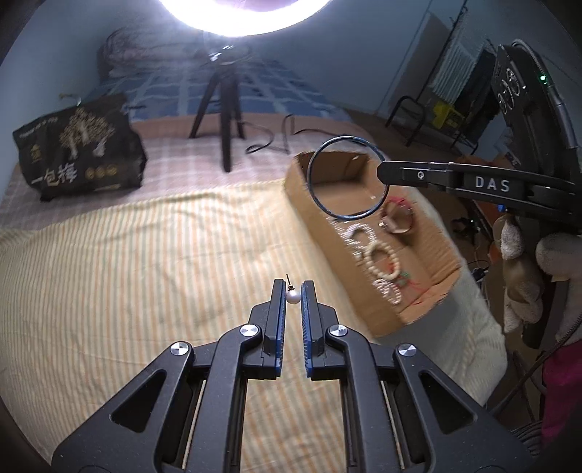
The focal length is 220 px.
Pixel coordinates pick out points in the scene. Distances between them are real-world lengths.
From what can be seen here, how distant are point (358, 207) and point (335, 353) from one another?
0.314 metres

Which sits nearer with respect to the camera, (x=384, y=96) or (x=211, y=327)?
(x=211, y=327)

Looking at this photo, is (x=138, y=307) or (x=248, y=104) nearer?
(x=138, y=307)

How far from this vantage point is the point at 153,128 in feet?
1.224

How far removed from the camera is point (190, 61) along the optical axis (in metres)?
0.725

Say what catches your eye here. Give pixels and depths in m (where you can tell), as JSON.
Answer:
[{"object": "black tripod", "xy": [224, 109], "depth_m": 0.302}, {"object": "cardboard box", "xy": [342, 269], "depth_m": 0.250}, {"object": "black bag", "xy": [78, 152]}, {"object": "bed", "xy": [120, 320], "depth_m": 0.168}, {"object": "striped yellow cloth", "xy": [153, 254], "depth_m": 0.225}]

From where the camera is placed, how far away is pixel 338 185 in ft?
1.252

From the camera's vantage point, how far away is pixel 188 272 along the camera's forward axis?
0.227m

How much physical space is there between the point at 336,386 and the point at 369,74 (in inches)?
84.49

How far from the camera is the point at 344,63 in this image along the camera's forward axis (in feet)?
4.676

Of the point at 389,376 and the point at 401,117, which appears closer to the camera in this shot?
the point at 389,376

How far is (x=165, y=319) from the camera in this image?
0.618 feet

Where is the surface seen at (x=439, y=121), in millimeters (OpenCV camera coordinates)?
(1426, -1035, 1630)

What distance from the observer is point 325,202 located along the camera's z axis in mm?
344

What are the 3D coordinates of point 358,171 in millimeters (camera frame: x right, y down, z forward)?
(127, -108, 398)

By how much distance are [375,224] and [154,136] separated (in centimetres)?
44.7

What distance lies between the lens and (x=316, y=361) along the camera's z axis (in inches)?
2.70

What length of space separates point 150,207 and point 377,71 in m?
2.108
